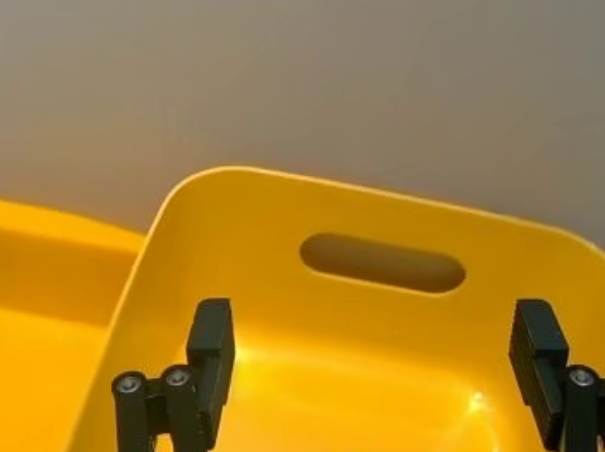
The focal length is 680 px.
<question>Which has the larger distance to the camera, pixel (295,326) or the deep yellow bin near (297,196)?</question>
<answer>pixel (295,326)</answer>
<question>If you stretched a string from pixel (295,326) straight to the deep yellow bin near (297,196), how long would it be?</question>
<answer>4 inches</answer>
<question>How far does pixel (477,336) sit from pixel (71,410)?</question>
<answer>8 inches</answer>
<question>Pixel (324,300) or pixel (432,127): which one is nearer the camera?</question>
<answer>pixel (432,127)</answer>
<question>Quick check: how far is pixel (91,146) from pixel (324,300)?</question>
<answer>5 inches</answer>
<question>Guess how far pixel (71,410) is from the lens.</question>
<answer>13 inches</answer>
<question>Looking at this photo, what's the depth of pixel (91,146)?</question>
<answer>12 inches</answer>
